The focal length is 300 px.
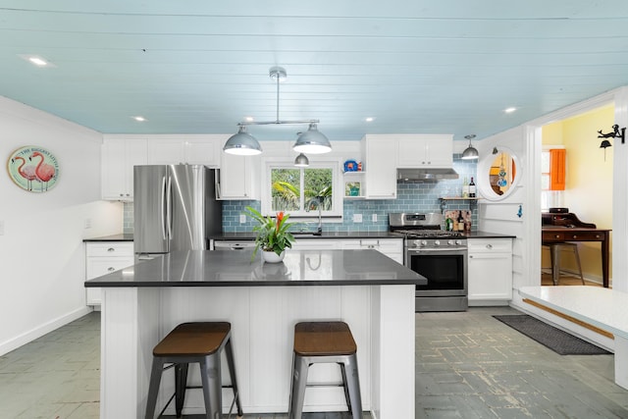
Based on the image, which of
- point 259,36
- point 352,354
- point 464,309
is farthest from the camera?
point 464,309

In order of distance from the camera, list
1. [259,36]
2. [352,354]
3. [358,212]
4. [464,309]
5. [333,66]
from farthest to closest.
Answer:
[358,212]
[464,309]
[333,66]
[259,36]
[352,354]

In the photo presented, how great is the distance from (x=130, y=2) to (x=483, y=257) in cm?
436

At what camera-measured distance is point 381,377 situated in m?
1.69

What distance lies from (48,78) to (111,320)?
2.08 metres

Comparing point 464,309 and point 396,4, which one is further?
point 464,309

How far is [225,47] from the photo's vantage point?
1972 mm

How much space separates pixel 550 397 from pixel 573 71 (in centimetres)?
242

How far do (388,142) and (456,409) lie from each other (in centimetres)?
320

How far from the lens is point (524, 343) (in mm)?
2996

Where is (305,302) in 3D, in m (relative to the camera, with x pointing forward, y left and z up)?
(2.00, 0.05, -0.61)

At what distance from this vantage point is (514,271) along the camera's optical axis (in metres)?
4.01

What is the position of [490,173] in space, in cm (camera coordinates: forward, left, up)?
(457, -264, 54)

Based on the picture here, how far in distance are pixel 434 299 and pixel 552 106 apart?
254 centimetres

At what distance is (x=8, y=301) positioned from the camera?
2.89 meters

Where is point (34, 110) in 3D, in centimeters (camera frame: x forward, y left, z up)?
(317, 290, 103)

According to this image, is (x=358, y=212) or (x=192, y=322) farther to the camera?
(x=358, y=212)

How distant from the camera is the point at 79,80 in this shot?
249 cm

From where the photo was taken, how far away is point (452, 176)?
415 cm

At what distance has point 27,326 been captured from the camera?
121 inches

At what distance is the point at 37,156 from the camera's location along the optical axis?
3201 mm

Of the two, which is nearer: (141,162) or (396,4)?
(396,4)

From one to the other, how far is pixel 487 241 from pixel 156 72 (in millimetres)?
4154
